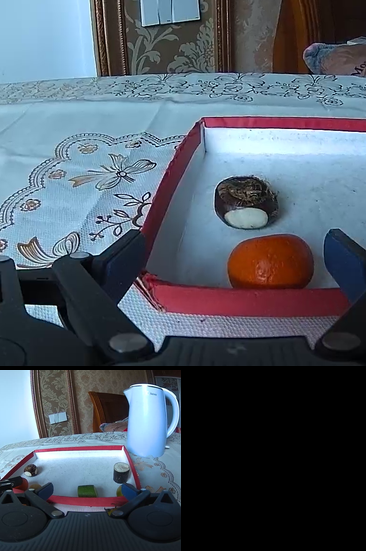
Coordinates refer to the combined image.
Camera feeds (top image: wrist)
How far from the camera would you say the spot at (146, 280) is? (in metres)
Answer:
roughly 0.166 metres
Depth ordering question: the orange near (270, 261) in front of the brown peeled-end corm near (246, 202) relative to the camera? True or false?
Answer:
true
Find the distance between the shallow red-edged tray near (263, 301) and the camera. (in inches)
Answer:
roughly 6.3 inches
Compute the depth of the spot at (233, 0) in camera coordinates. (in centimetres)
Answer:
roughly 98.9 centimetres
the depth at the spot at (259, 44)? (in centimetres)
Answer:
roughly 113.9 centimetres
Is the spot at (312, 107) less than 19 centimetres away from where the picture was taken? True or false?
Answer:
false
